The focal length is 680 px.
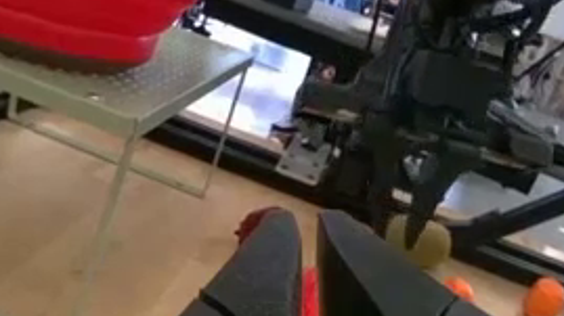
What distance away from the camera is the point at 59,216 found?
0.539 m

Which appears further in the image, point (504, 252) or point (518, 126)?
point (504, 252)

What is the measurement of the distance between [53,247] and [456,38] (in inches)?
12.81

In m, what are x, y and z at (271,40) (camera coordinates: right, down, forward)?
(-0.021, -0.221, 1.266)

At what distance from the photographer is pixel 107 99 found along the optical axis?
1.173 ft

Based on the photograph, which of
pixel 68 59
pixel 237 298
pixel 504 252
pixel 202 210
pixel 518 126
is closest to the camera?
pixel 237 298

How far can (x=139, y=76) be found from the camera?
16.75 inches

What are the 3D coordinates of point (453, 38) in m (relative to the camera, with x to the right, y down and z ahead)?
(0.119, -0.084, 0.477)

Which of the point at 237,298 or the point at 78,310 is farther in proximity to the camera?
the point at 78,310

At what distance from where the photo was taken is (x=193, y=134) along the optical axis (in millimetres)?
803

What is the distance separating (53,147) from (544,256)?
557 mm

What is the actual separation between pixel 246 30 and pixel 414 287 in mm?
1236

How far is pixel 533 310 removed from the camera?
0.678m

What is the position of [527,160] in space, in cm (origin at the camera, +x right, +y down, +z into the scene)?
(17.0, 0.1, 48.6)

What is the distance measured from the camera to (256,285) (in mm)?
79

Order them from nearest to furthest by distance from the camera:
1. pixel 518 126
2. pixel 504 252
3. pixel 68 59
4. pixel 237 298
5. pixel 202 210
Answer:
pixel 237 298 → pixel 68 59 → pixel 518 126 → pixel 202 210 → pixel 504 252

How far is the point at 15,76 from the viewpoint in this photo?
0.350 m

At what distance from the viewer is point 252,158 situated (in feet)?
2.598

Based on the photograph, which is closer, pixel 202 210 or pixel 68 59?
pixel 68 59

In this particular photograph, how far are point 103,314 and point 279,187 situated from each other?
0.355 metres

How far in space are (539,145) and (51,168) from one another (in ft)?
1.359

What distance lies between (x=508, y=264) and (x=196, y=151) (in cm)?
36.6

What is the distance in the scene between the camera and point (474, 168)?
0.480 metres
